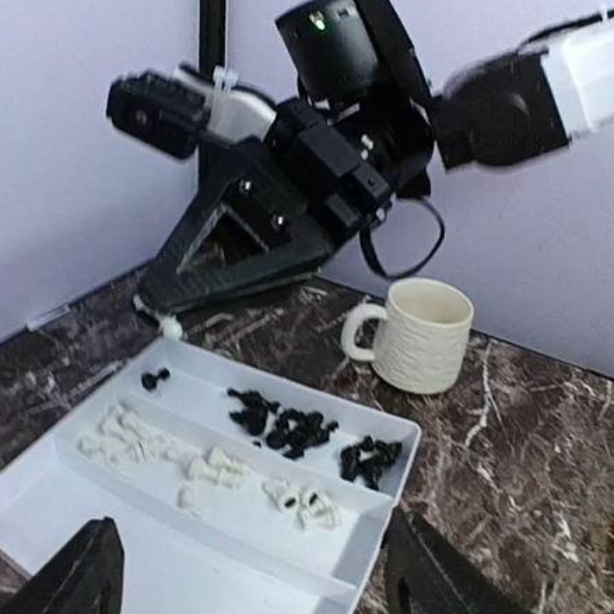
<question>gripper to the white tray at (241, 564) move?? left right up down fwd back
In centimetres, please.</question>
<answer>It's 0.4 cm left, 21.3 cm down and 13.3 cm forward.</answer>
<question>Hey, is the mug at (417, 351) within 20 cm of your fingertips right now?</question>
<answer>No</answer>
